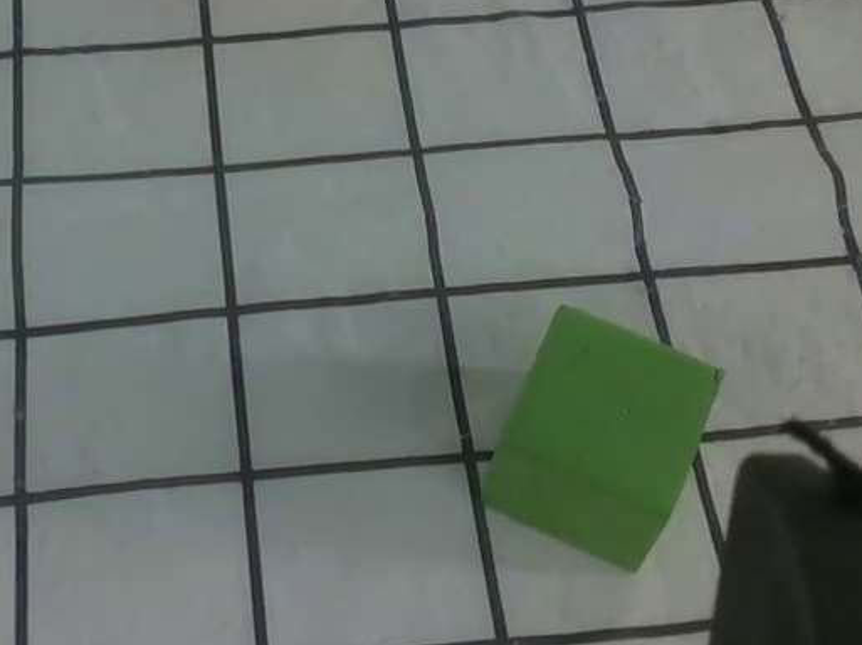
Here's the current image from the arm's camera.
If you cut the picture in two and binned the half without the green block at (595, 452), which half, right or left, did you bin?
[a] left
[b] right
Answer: a
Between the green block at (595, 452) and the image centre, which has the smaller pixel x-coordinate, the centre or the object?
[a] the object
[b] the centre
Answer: b
